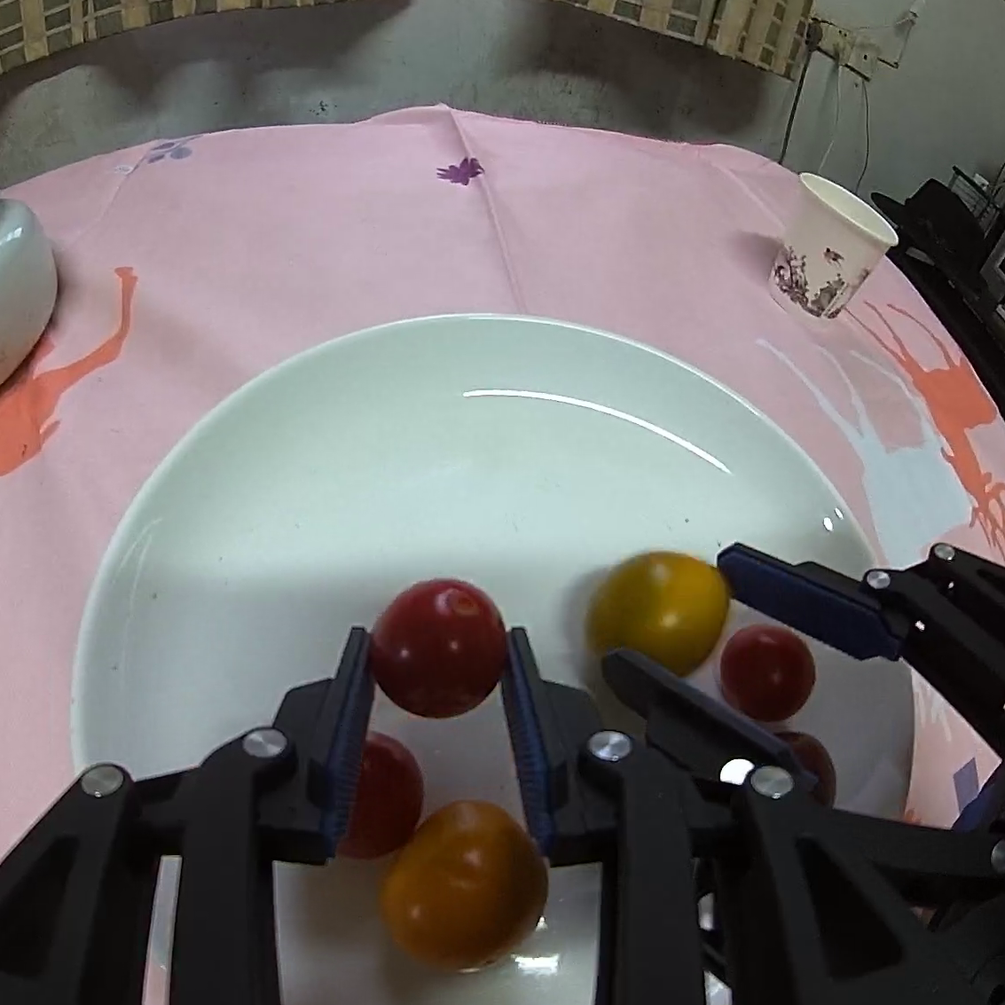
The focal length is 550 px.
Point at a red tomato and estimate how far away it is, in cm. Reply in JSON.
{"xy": [438, 642], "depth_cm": 10.2}
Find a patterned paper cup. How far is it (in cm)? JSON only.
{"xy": [837, 238], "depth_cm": 21.9}
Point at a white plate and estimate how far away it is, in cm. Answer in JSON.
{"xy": [503, 454], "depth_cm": 18.8}
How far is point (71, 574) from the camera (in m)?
0.156
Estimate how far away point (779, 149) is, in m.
0.737
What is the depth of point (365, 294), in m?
0.233
